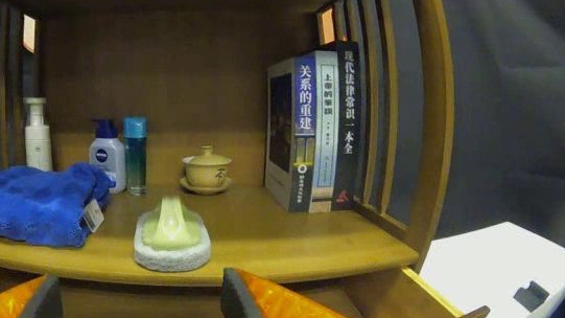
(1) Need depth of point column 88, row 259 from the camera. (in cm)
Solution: 29 cm
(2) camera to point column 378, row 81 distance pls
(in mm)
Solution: 472 mm
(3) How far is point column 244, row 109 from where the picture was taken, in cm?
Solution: 64 cm
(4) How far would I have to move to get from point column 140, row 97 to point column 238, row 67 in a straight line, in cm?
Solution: 20 cm
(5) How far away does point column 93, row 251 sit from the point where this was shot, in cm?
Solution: 31 cm
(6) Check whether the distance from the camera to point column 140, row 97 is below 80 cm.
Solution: yes
